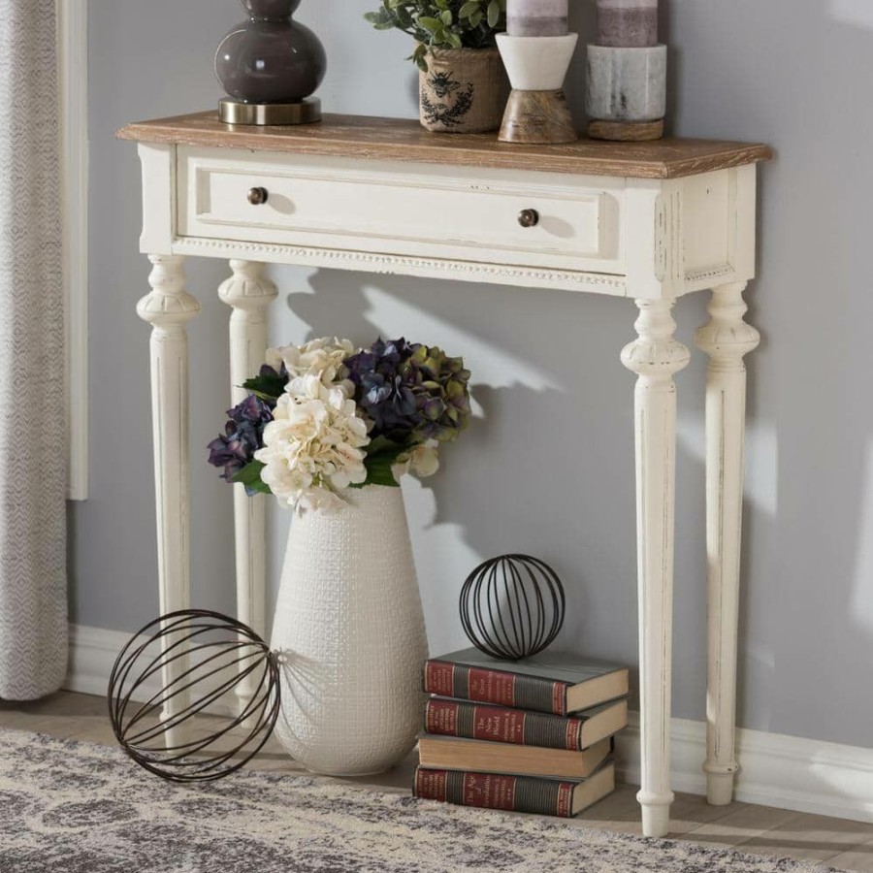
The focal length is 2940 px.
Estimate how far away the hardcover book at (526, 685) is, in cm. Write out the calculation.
Edges: (424, 667), (628, 692)
Actual size ≈ 29.6 cm
Apparent size = √((628 − 424)² + (692 − 667)²) = 206 px
Distance from the camera = focal length × actual size / apparent size = 2940 × 29.6 / 206 = 422.4 cm
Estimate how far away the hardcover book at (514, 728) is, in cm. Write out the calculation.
Edges: (424, 723), (627, 724)
Actual size ≈ 29.0 cm
Apparent size = √((627 − 424)² + (724 − 723)²) = 203 px
Distance from the camera = focal length × actual size / apparent size = 2940 × 29.0 / 203 = 420.0 cm
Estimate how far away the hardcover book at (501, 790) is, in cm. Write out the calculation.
Edges: (412, 793), (614, 789)
Actual size ≈ 28.8 cm
Apparent size = √((614 − 412)² + (793 − 789)²) = 202 px
Distance from the camera = focal length × actual size / apparent size = 2940 × 28.8 / 202 = 419.2 cm
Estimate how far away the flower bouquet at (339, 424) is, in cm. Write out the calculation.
Edges: (224, 423), (468, 421)
Actual size ≈ 35.7 cm
Apparent size = √((468 − 224)² + (423 − 421)²) = 244 px
Distance from the camera = focal length × actual size / apparent size = 2940 × 35.7 / 244 = 430.2 cm
